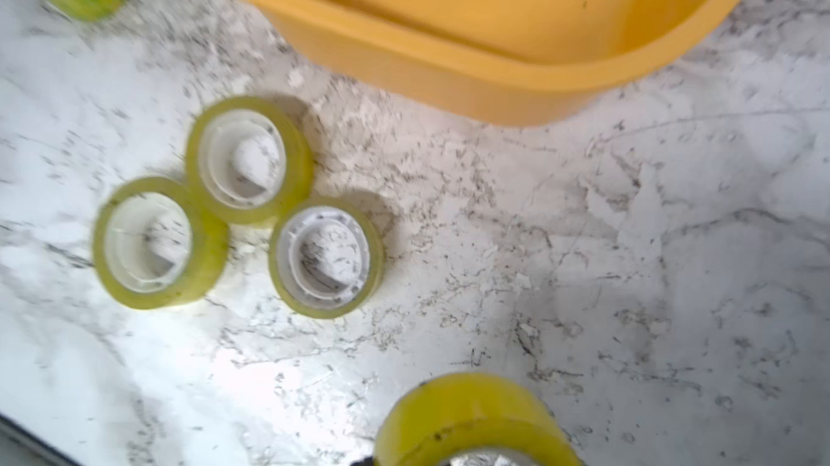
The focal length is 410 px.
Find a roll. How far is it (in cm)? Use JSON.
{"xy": [160, 240], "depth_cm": 17.9}
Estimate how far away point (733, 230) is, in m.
0.154
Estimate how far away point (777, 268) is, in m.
0.152
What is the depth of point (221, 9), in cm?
18.2
